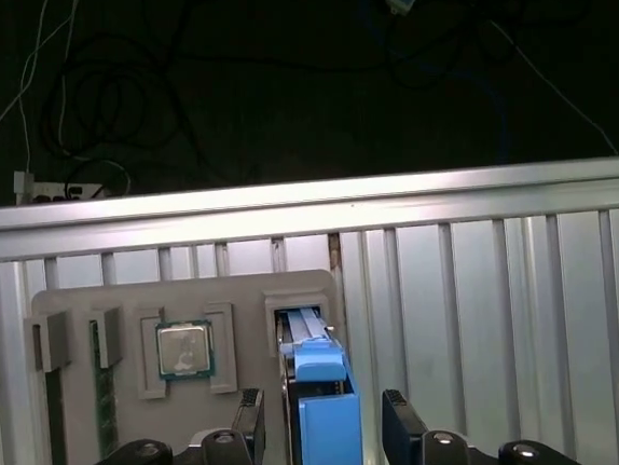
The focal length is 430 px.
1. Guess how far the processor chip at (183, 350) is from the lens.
Around 0.275 metres.
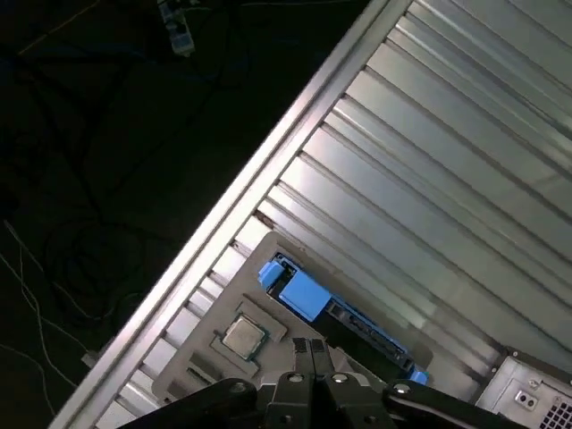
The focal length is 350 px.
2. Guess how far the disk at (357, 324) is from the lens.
Around 0.220 metres.
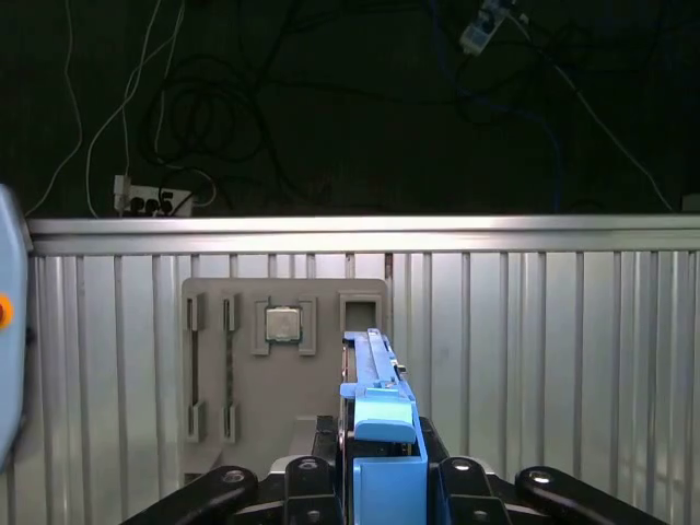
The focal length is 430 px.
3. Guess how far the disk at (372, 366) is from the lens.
Around 0.187 metres.
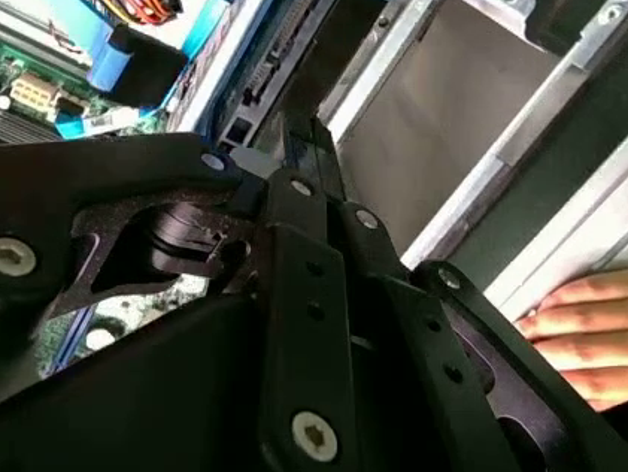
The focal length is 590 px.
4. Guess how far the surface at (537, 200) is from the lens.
Around 0.174 metres.
